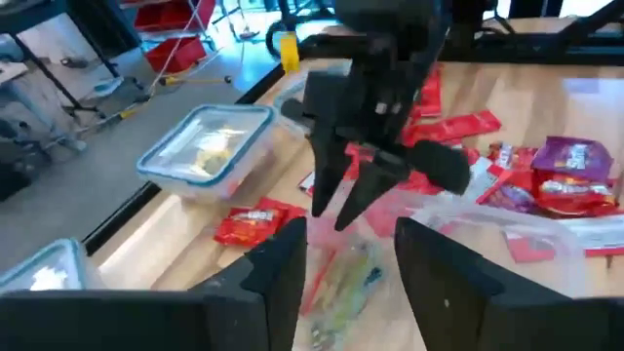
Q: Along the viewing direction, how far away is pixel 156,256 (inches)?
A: I'd estimate 17.1 in.
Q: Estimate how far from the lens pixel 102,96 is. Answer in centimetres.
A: Maybe 310.8 cm.
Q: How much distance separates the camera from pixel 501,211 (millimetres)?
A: It's about 335 mm away.
